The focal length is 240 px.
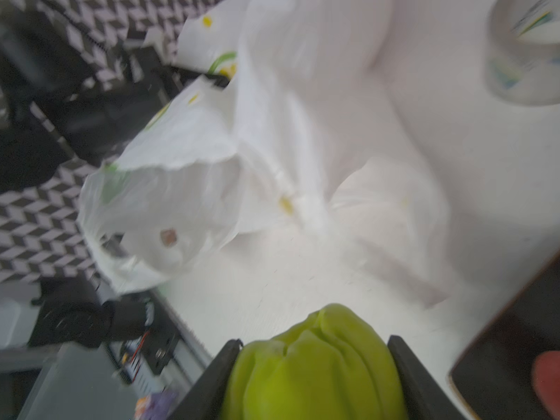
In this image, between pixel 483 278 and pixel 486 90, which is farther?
pixel 486 90

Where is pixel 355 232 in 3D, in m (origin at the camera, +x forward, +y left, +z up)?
(0.253, -0.084, -0.024)

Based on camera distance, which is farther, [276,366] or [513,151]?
[513,151]

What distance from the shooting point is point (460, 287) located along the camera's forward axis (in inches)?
7.37

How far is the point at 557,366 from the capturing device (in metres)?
0.135

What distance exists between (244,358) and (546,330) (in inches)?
8.10

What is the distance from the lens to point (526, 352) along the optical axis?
0.148 m

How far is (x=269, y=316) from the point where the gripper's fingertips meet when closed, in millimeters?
202

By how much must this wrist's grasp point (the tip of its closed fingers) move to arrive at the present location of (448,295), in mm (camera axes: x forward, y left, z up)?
(96, -138, -16)

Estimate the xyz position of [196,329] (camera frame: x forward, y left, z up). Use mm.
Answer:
(344, 118, -162)

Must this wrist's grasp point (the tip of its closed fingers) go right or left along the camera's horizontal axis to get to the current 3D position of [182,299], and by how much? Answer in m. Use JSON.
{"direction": "left", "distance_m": 0.156}

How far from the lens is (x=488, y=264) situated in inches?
7.15

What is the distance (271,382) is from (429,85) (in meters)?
0.309

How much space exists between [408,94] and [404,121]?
3.5cm

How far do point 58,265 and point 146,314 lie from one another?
0.960 ft

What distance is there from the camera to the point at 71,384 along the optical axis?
493 mm

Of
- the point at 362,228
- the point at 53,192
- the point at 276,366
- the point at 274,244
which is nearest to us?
the point at 276,366

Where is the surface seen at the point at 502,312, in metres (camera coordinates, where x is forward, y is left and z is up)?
(0.165, -0.166, -0.072)

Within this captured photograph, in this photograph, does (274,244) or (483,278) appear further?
(274,244)

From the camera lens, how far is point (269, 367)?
2.65 inches

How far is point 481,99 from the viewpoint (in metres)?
0.222

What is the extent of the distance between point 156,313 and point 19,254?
1.086 feet

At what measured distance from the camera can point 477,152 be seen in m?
0.210

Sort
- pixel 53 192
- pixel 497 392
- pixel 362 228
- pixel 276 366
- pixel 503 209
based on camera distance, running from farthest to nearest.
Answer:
pixel 53 192
pixel 362 228
pixel 503 209
pixel 497 392
pixel 276 366

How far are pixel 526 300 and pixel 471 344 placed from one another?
49mm

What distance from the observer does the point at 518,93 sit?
0.197m

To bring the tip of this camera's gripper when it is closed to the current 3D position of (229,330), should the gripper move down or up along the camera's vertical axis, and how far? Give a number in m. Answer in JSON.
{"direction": "down", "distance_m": 0.096}
